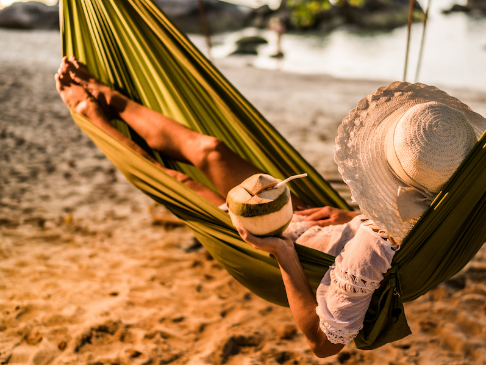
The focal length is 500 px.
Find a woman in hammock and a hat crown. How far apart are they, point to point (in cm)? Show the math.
Woman in hammock: at (366, 161), depth: about 115.9 cm
Hat crown: at (432, 143), depth: about 106.2 cm
Gap in the image plane: about 13.1 cm
Depth gap = 115.9 - 106.2 = 9.7 cm
Distance = sqrt(gap in the image plane^2 + depth gap^2) = sqrt(13.1^2 + 9.7^2) = 16.3 cm
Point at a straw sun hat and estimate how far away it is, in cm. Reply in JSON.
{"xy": [403, 150], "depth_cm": 106.5}
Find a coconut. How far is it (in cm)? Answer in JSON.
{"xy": [261, 205], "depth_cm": 112.9}
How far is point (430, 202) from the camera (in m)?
1.175
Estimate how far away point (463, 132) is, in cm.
113.2
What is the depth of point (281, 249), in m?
1.196
